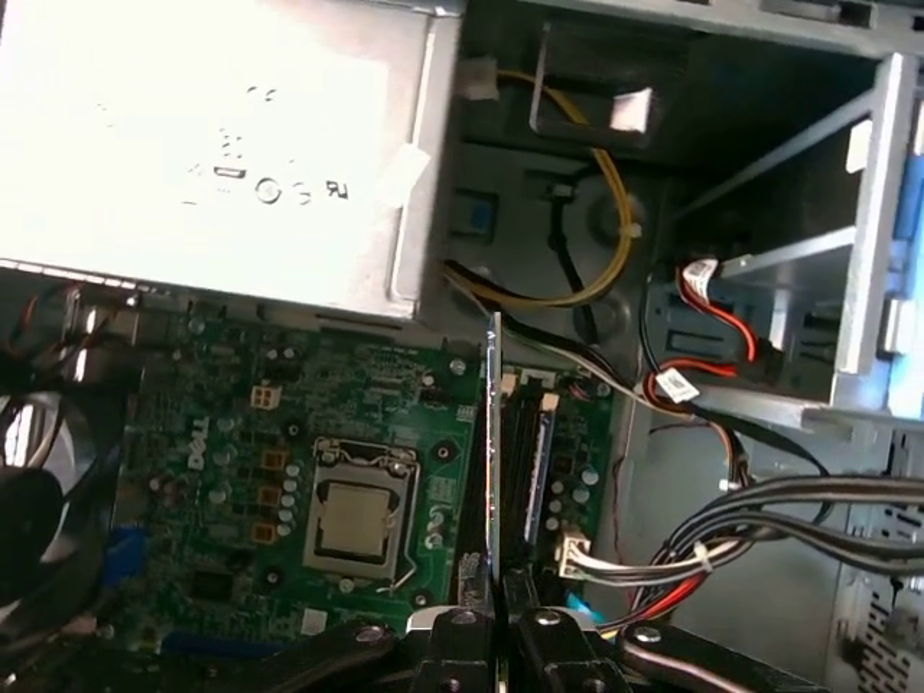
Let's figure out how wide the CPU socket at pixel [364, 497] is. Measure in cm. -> 4.9 cm
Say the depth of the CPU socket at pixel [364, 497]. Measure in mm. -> 281 mm
